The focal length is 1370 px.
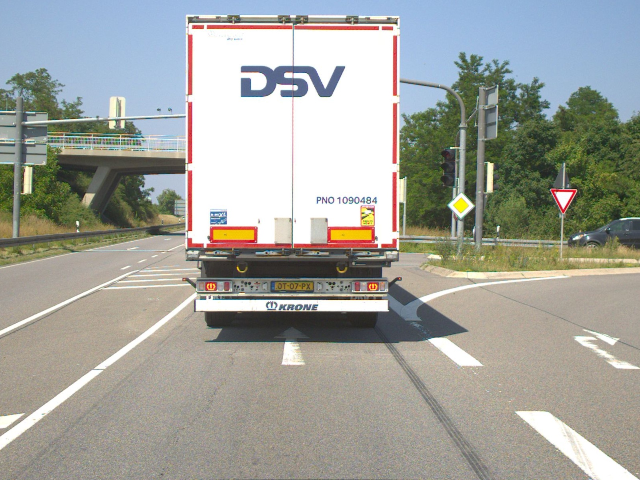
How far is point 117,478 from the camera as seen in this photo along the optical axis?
7.78 metres

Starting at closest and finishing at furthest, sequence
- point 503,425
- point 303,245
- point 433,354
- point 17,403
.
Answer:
point 503,425 → point 17,403 → point 433,354 → point 303,245

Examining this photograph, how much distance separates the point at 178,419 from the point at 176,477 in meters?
2.18

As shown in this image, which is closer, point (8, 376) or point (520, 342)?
point (8, 376)

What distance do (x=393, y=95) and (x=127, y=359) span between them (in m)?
4.60

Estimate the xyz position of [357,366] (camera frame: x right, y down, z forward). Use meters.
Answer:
(0.37, 1.26, 13.82)

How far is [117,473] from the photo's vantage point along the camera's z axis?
7952 millimetres

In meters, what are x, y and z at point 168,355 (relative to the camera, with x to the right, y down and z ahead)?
(-1.62, 1.22, 14.62)

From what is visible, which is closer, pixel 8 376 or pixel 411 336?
pixel 8 376

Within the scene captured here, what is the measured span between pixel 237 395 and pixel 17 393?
5.93 ft

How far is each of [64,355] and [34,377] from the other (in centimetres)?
217

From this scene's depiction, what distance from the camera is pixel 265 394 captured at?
1134 centimetres

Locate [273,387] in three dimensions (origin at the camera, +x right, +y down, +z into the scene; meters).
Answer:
(-0.40, 1.26, 11.83)

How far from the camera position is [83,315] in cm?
1991

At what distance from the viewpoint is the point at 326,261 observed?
1974 cm

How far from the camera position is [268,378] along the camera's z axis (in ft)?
41.2

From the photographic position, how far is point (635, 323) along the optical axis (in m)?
20.4

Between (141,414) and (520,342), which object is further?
(520,342)

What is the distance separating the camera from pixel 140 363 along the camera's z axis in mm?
13702

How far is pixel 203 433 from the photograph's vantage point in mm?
9482

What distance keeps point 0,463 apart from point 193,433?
1698mm

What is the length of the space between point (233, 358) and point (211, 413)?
13.3 ft

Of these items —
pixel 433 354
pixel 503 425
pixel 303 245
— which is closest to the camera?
pixel 503 425
